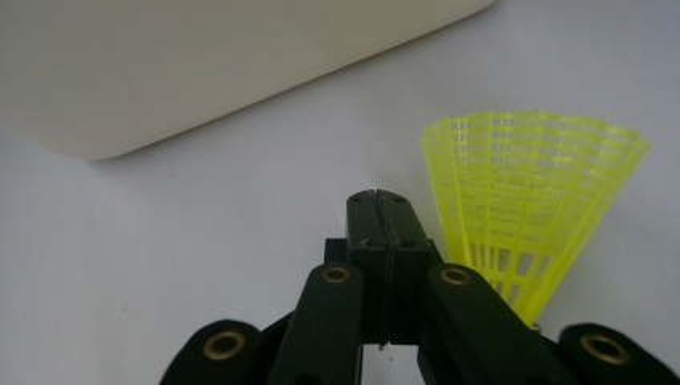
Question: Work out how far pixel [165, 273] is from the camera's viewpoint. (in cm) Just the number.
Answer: 14.2

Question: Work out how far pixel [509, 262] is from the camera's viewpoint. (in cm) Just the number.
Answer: 9.5

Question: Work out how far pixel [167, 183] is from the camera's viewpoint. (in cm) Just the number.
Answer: 15.9

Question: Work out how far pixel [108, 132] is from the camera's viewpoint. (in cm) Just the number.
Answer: 14.1

